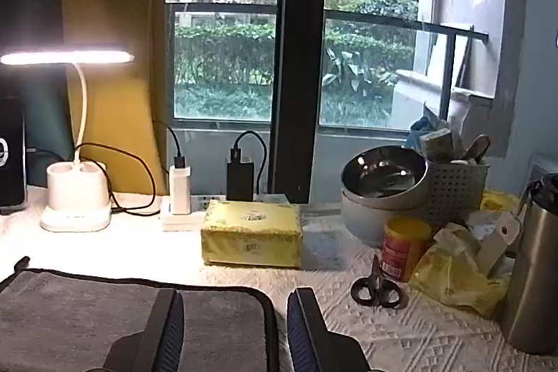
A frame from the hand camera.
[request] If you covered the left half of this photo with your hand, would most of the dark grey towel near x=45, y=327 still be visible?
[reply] No.
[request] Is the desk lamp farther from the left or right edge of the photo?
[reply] Right.
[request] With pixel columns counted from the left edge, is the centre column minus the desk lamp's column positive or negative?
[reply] Positive.
